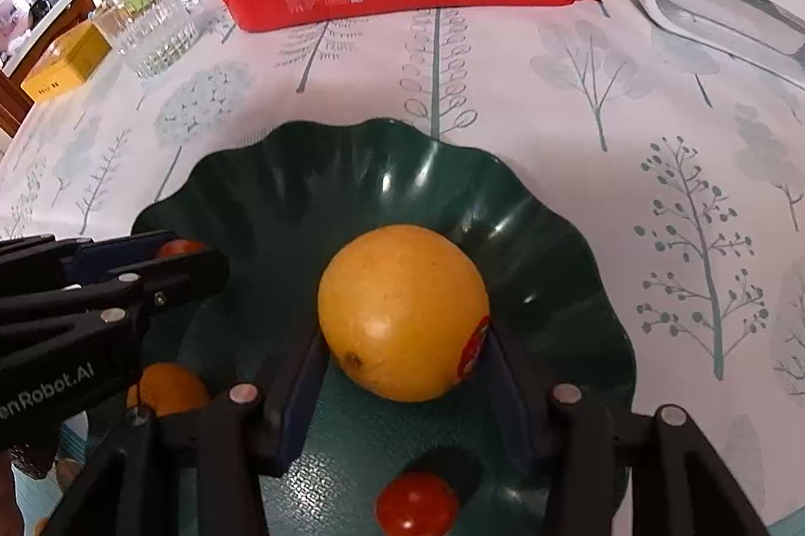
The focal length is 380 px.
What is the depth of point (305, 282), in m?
0.155
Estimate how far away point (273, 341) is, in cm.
14.6
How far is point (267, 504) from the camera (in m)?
0.115
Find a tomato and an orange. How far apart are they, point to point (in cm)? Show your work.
Tomato: at (418, 505), depth ≈ 9.4 cm
Orange: at (400, 298), depth ≈ 9.2 cm
Offset across the image ≈ 7.0 cm
Depth offset = 9.4 − 9.2 = 0.2 cm
Distance = √(offset across the image² + depth offset²) = √(7.0² + 0.2²) = 7.0 cm
